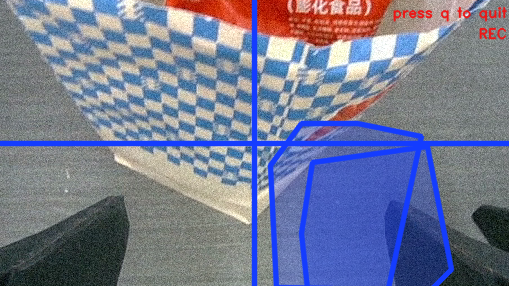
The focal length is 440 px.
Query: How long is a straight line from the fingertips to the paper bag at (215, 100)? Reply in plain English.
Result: Around 11.7 centimeters, I'd say.
